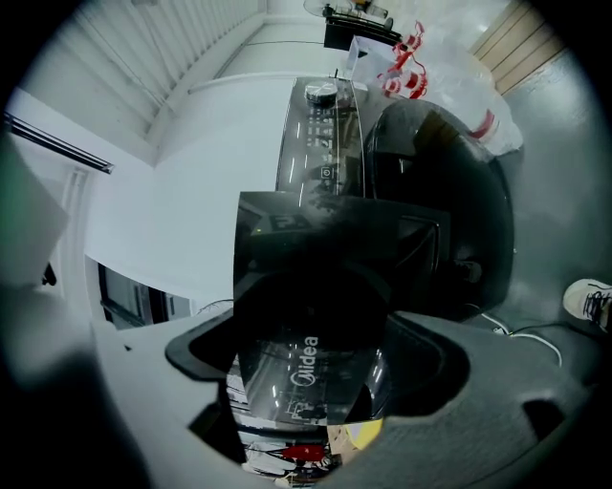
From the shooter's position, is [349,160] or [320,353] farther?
[349,160]

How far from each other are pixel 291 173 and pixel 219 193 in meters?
1.065

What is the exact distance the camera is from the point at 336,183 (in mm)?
217

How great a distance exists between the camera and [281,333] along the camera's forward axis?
0.092 metres

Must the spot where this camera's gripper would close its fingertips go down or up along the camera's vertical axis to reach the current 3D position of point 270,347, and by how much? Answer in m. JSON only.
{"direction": "down", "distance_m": 0.025}

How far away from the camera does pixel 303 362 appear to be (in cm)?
9.1

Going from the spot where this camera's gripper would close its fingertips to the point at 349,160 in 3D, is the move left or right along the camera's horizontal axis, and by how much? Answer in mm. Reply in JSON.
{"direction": "right", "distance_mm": 80}

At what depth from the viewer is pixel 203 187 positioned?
3.297ft

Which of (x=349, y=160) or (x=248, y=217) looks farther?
(x=349, y=160)

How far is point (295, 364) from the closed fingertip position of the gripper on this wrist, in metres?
0.045

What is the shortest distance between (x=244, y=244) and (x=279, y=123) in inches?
57.80

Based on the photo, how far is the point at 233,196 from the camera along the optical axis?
40.15 inches

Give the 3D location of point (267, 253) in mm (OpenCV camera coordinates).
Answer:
(-26, 8, 91)

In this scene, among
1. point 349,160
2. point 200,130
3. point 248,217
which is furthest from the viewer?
point 200,130

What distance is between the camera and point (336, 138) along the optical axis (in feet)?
0.748

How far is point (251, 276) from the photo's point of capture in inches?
3.54

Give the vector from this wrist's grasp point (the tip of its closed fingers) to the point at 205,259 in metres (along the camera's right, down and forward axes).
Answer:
(-0.784, 0.088, 0.876)

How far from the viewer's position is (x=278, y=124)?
1.079 m

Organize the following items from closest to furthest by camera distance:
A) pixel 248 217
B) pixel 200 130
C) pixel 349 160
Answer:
pixel 248 217 → pixel 349 160 → pixel 200 130

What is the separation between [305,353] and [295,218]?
3.91 inches

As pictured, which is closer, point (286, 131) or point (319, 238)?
point (319, 238)

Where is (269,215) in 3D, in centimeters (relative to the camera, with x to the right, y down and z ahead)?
(-2.4, -1.7, 9.1)

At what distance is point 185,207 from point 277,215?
137.1cm

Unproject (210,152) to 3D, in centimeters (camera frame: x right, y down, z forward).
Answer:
(-85.5, -79.3, 102.6)

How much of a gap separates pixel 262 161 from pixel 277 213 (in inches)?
46.88

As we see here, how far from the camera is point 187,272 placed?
0.966 metres

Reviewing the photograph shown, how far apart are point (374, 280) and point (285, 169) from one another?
217 mm
